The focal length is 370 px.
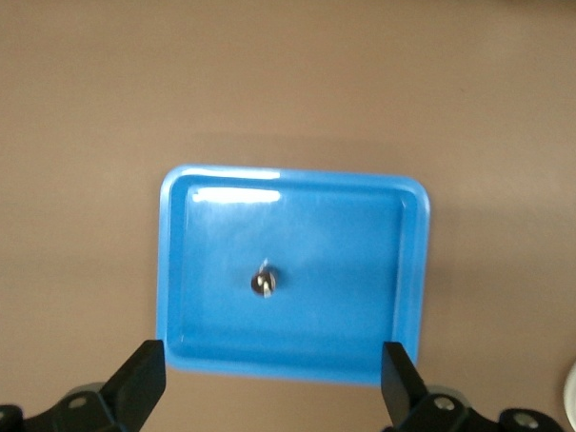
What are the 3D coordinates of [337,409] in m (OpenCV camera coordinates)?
(0.068, 0.265, 0.496)

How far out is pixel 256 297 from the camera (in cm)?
49.2

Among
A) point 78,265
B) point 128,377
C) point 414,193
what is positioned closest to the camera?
point 128,377

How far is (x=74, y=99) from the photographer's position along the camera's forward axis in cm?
49.0

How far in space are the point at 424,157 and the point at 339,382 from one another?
0.307m

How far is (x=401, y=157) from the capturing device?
47.1 centimetres

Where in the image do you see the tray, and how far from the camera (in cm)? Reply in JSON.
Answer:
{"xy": [293, 173], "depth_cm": 44.9}

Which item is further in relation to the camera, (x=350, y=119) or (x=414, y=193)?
(x=350, y=119)

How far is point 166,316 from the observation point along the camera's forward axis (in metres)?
0.477

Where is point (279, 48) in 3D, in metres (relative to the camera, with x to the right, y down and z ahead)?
(-0.011, -0.214, 0.472)

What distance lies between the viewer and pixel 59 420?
9.8 cm

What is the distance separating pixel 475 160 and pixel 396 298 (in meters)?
0.205

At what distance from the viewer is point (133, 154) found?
490 mm

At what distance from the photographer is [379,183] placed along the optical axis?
1.452ft

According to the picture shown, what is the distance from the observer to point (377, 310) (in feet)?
1.592

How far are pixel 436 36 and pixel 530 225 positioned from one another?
271 mm

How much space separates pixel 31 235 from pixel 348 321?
44.3cm

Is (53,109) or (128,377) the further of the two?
(53,109)
